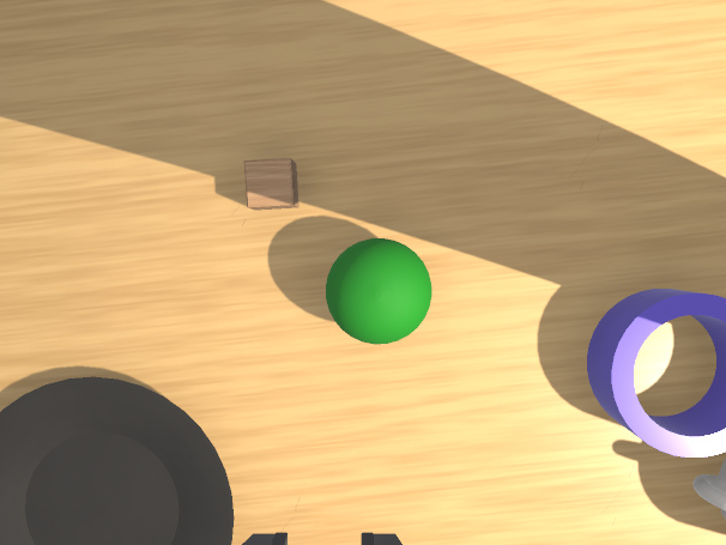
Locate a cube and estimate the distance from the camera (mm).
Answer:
[271, 183], 418 mm

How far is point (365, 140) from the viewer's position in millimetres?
446

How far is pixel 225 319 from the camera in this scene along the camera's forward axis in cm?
45.3

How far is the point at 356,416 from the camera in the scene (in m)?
0.453

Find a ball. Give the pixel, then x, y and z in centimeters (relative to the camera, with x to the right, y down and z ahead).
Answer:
(379, 291), at (1.0, 1.1, 38.1)

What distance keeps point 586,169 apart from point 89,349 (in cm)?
36.9

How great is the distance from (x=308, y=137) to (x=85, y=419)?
25.0 cm

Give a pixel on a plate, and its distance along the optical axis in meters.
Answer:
(102, 477), 0.455 meters

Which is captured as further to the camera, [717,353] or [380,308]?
[717,353]

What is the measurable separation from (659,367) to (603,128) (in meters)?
0.169

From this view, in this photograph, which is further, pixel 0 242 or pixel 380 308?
pixel 0 242

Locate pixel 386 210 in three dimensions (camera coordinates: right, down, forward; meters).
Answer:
(0.016, -0.043, 0.447)

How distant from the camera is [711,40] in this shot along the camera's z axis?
1.433ft

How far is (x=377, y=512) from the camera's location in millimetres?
455

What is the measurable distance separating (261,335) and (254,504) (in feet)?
0.394

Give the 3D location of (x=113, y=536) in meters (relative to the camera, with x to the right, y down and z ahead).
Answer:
(-0.176, 0.186, 0.456)

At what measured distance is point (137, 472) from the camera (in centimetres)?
45.4

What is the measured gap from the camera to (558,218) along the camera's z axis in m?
0.444

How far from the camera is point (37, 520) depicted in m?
0.457
